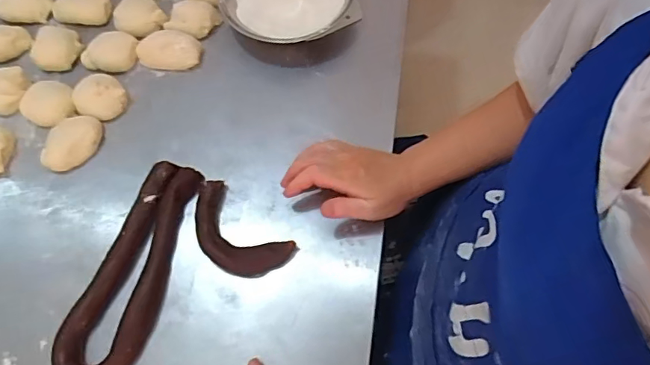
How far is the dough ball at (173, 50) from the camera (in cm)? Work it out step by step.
Opposite edges: (136, 50), (202, 50)
Physical size ≈ 9.0 cm
Size in pixels = 202 − 136 = 66 px
Focal length ≈ 490 px
Depth = focal length × physical size ÷ size in pixels = 490 × 9.0 ÷ 66 = 66.8 cm
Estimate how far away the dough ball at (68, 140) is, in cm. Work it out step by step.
Opposite edges: (44, 143), (101, 143)
Physical size ≈ 7.0 cm
Size in pixels = 101 − 44 = 57 px
Depth = focal length × physical size ÷ size in pixels = 490 × 7.0 ÷ 57 = 60.2 cm
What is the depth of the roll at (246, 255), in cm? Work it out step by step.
Opposite edges: (199, 188), (287, 262)
Physical size ≈ 13.0 cm
Size in pixels = √((287 − 199)² + (262 − 188)²) = 115 px
Depth = focal length × physical size ÷ size in pixels = 490 × 13.0 ÷ 115 = 55.4 cm
